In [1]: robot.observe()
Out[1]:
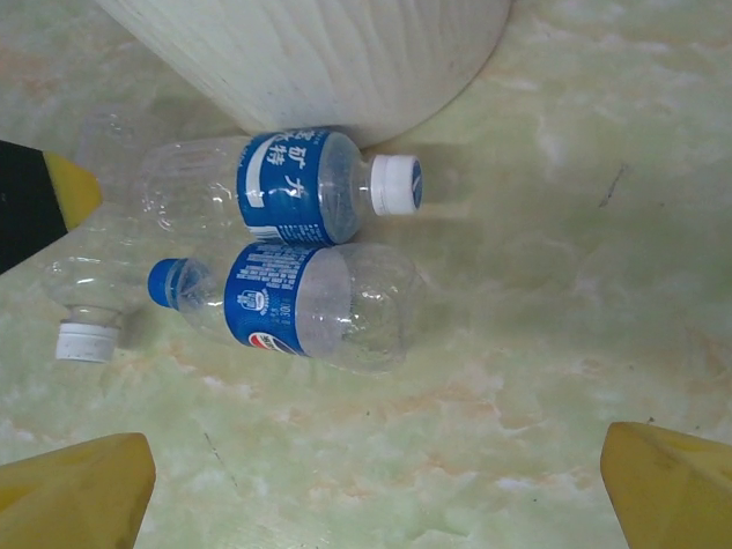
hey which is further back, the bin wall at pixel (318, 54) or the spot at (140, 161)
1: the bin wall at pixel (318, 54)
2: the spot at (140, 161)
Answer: 2: the spot at (140, 161)
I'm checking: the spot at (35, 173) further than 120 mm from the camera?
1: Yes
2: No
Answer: 1: Yes
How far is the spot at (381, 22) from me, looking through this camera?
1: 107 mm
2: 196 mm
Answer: 2: 196 mm
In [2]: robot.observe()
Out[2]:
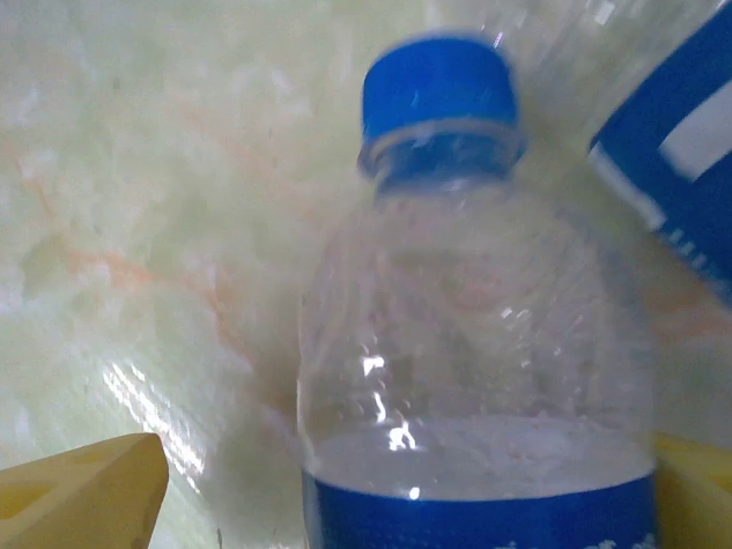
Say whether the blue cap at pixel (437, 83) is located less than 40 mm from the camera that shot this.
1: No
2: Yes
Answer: 1: No
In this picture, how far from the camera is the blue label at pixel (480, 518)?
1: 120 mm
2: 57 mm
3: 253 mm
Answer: 2: 57 mm
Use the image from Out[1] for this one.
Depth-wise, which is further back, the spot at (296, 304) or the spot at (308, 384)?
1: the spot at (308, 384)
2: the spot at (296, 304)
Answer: 1: the spot at (308, 384)
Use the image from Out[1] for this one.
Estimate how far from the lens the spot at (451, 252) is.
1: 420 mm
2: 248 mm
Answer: 2: 248 mm
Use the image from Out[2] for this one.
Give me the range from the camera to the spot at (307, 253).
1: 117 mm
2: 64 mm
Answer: 1: 117 mm
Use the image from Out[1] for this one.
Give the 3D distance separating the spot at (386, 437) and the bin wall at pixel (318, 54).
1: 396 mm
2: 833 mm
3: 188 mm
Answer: 3: 188 mm
